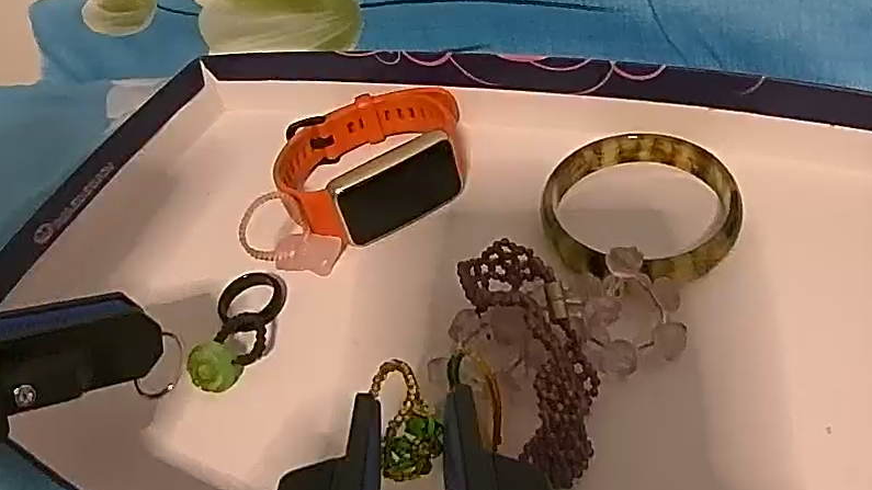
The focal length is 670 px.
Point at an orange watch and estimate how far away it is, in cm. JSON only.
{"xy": [411, 179], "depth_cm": 21.1}
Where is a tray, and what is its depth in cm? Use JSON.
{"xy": [814, 441], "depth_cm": 13.3}
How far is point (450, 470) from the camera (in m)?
0.102
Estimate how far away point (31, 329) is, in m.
0.138
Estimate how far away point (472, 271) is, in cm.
17.6
